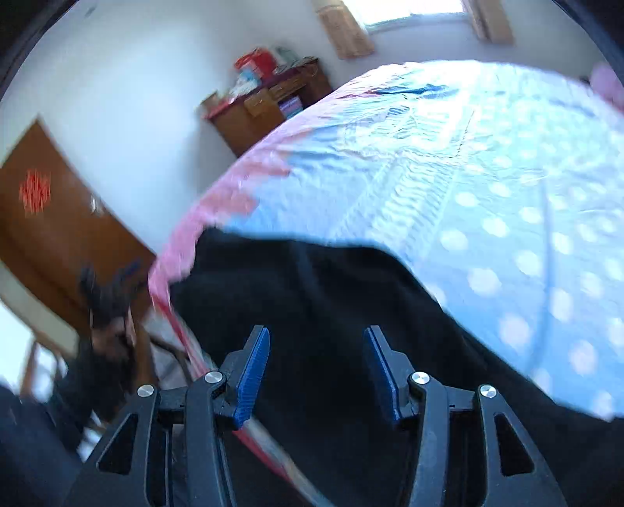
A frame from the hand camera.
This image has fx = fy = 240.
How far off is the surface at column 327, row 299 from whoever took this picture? 23.8cm
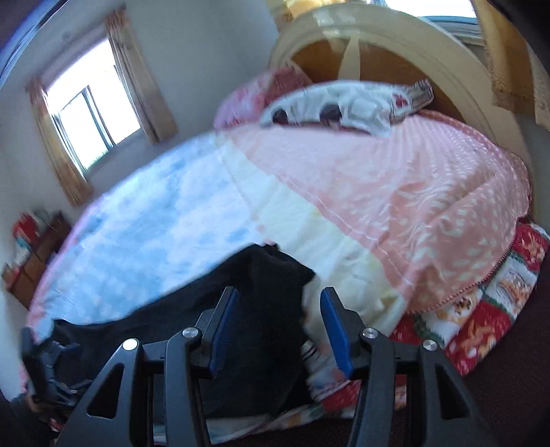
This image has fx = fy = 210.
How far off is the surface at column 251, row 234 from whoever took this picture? 24.6cm
